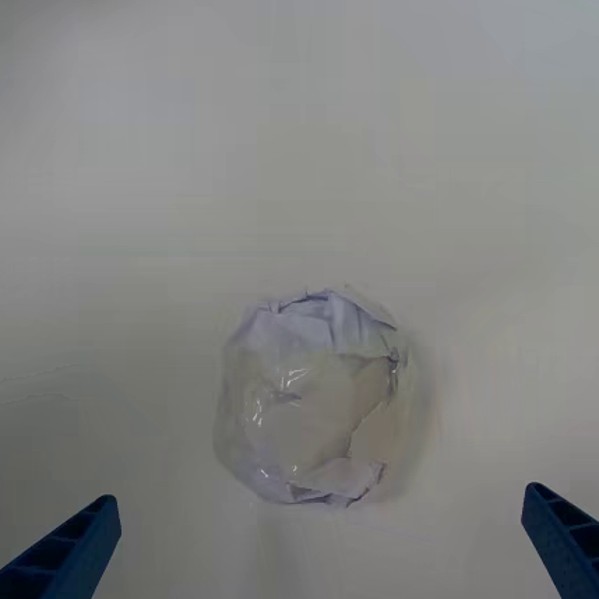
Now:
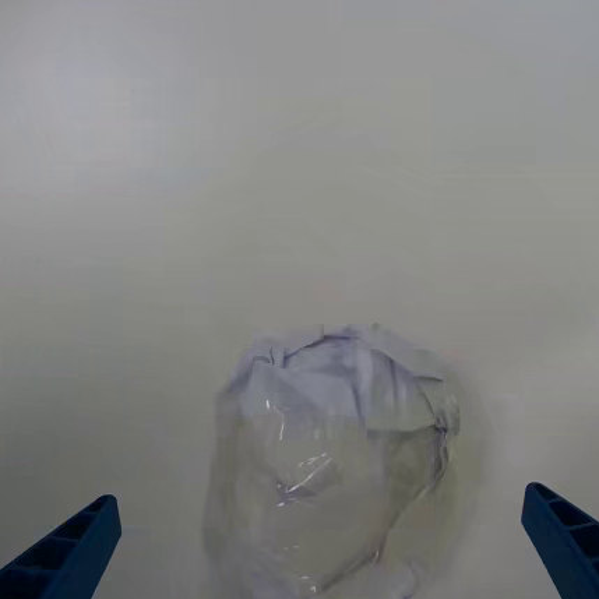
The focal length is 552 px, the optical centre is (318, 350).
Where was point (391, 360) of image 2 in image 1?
[358, 308]
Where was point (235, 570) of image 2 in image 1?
[238, 465]
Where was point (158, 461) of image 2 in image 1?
[171, 409]
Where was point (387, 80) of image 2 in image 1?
[362, 111]
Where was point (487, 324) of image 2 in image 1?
[438, 302]
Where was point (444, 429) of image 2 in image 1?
[396, 361]
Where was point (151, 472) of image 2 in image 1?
[165, 417]
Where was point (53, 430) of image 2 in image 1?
[83, 385]
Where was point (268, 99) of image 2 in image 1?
[266, 124]
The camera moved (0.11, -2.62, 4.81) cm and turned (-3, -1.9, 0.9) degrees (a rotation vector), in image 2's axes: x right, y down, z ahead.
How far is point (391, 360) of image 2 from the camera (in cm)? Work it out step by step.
In image 1: (358, 308)
Lens distortion: small
Corrected for the turn = (358, 308) rotated by (3, 1.9, -0.9) degrees = (376, 278)
Shift in y = 278 - 360 = -82 px
Pixels from centre = 278 - 350 = -72 px
Depth = (focal length * move down - pixels from centre * move ahead) / shift = (552 * (-2.62) - (-72) * 4.81) / (-82) = (-1446.24 - (-346.32)) / (-82) = -1099.92 / (-82) = 13.4 cm
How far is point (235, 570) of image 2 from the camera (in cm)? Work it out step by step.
In image 1: (238, 465)
Lens distortion: small
Corrected for the turn = (238, 465) rotated by (3, 1.9, -0.9) degrees = (259, 436)
Shift in y = 436 - 570 = -134 px
Pixels from centre = 436 - 350 = 86 px
Depth = (focal length * move down - pixels from centre * move ahead) / shift = (552 * (-2.62) - 86 * 4.81) / (-134) = (-1446.24 - 413.66) / (-134) = -1859.9 / (-134) = 13.9 cm
